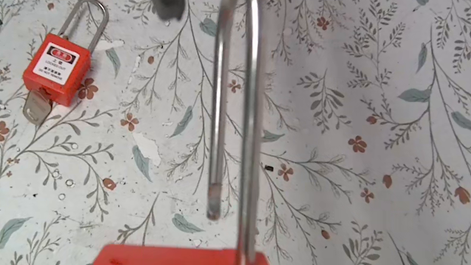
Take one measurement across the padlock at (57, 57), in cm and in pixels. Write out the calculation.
Physical size ≈ 4.4 cm
Edge pixels: (38, 48), (87, 72)
Size in the image = √((87 − 38)² + (72 − 48)²) = 55 px
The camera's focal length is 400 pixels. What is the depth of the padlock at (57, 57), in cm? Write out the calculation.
Depth = focal length × physical size ÷ size in the image = 400 × 4.4 ÷ 55 = 32.0 cm
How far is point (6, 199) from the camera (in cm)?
30.3
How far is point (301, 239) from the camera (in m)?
0.329
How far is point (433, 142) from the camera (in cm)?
38.5
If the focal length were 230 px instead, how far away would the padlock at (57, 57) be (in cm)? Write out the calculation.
Depth = focal length × physical size ÷ size in the image = 230 × 4.4 ÷ 55 = 18.4 cm
